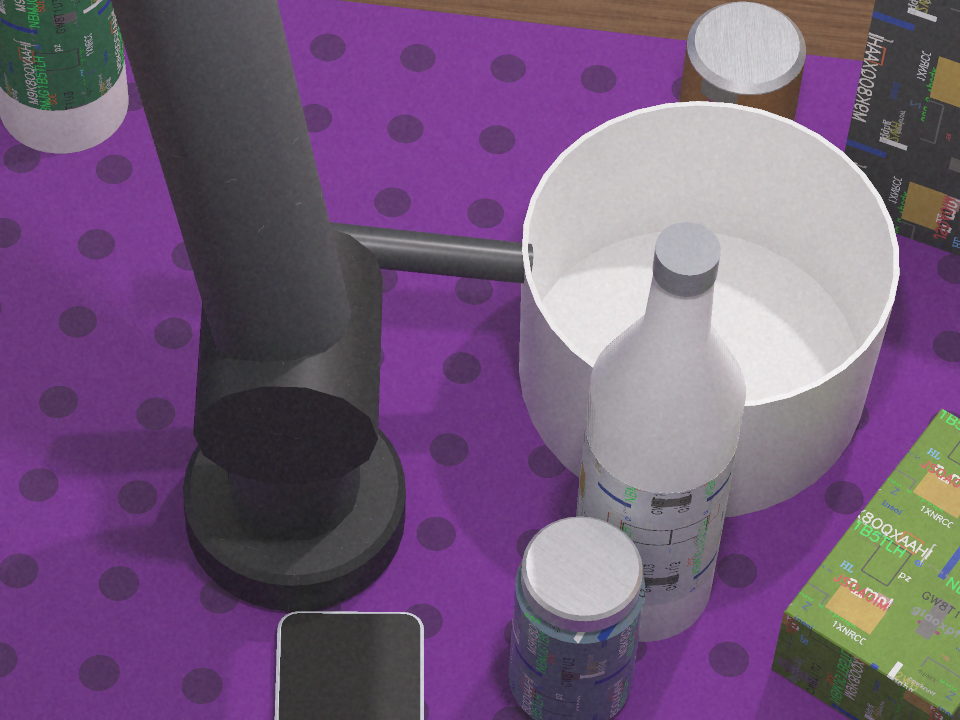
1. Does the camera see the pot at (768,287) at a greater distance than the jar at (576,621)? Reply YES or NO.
YES
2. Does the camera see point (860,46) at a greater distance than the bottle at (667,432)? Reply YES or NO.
YES
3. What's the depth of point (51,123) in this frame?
6.0 feet or so.
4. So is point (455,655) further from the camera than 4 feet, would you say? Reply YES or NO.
YES
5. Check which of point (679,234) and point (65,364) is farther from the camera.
Point (65,364) lies farther out.
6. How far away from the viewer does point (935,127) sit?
5.7 feet from the camera.
